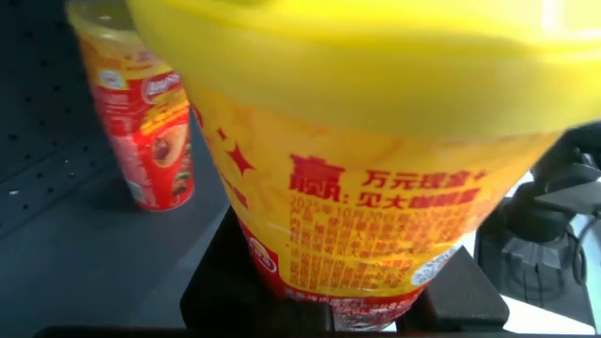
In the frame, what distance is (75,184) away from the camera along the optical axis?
13.32 inches

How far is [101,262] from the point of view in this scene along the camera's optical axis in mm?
299

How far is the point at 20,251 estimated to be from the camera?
289 mm

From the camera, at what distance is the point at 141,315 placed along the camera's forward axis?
0.28 meters

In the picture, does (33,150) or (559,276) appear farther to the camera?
(559,276)

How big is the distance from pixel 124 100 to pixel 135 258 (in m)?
0.16

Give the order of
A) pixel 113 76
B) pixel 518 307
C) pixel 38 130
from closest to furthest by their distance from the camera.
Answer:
1. pixel 113 76
2. pixel 38 130
3. pixel 518 307

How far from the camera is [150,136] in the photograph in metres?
0.27

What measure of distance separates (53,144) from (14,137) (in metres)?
0.03

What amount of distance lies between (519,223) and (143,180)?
51.0 centimetres

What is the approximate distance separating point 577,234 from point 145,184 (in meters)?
0.63

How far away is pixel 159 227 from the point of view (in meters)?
0.34

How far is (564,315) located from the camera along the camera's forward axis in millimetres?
399

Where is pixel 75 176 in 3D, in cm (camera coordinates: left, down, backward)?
(24.6, 0.3, -33.4)

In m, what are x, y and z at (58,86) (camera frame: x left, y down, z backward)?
(0.221, -0.079, -0.278)

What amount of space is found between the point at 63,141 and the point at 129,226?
10.6 cm

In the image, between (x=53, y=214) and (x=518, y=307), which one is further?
(x=518, y=307)

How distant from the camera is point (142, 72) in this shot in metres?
0.23

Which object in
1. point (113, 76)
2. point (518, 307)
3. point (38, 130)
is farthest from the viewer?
point (518, 307)

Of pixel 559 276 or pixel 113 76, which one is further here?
pixel 559 276

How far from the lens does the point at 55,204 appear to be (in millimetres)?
327

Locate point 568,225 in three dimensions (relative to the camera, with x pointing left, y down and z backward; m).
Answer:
(-0.426, 0.084, -0.487)

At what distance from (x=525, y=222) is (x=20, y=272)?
24.05 inches
